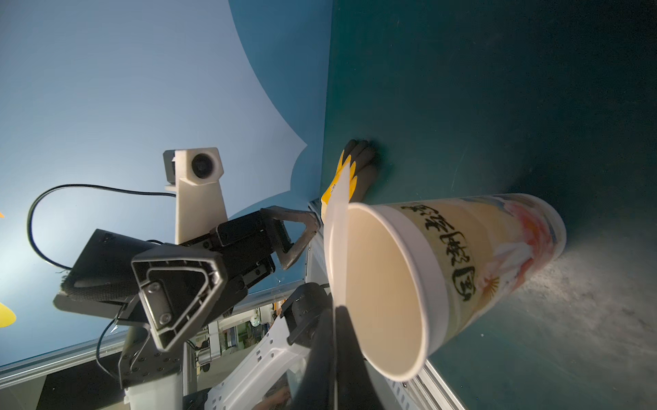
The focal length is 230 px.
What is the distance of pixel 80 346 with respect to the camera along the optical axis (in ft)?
1.847

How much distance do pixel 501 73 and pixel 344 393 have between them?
264 mm

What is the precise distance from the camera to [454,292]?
0.105 meters

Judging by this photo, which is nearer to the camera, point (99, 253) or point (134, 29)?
point (99, 253)

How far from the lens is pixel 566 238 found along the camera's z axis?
0.178 metres

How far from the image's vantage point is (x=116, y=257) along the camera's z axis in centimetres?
21.4

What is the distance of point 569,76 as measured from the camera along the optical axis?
0.170 metres

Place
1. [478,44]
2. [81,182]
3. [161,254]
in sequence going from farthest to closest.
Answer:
[81,182], [478,44], [161,254]

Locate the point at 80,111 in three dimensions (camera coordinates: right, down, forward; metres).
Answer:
(-0.452, -0.151, 0.420)

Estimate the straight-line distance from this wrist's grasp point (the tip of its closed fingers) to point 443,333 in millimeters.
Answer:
53

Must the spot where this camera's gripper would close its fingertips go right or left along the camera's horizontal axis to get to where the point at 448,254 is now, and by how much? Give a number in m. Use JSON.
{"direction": "right", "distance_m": 0.057}

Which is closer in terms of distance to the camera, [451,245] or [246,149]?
[451,245]

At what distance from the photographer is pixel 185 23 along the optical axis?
1.357ft

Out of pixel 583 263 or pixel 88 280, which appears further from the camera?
pixel 88 280

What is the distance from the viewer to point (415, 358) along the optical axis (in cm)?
10.6

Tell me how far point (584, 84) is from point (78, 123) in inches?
27.49

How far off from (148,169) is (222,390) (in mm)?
435

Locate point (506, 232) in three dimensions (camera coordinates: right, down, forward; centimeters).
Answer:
(10.9, 1.8, 13.9)

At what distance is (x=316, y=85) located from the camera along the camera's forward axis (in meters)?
0.533

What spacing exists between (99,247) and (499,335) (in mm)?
389

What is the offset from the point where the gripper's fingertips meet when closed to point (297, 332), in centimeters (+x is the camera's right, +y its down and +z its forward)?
(-4.7, 14.5, 26.8)

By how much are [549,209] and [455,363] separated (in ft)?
0.666

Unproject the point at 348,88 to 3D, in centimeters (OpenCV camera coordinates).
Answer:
(4.0, -20.0, 44.1)

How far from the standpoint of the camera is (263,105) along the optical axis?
0.516m

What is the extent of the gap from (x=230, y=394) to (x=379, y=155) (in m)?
0.451

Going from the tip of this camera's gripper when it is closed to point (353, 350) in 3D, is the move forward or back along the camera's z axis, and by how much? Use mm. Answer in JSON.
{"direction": "back", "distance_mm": 19}

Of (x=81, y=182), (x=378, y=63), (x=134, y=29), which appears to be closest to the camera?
(x=378, y=63)
